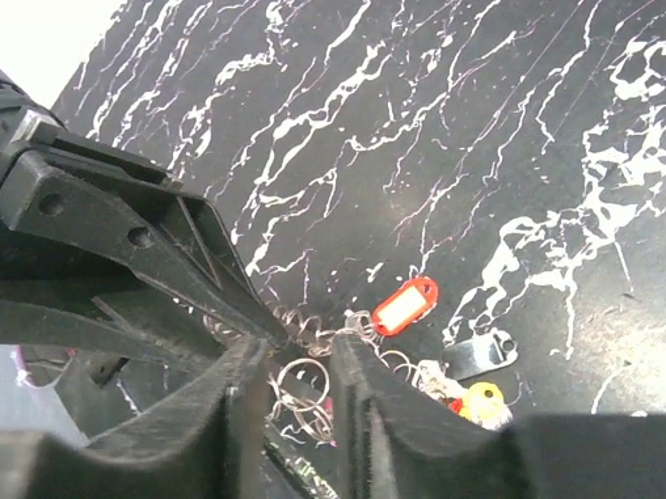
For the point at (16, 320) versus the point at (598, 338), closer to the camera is the point at (16, 320).
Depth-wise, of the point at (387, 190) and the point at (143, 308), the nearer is the point at (143, 308).
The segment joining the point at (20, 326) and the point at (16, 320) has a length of 0.004 m.
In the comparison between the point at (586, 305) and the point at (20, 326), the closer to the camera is the point at (20, 326).
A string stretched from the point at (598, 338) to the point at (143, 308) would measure 0.242 m.
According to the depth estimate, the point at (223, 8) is 0.537 m from the camera.
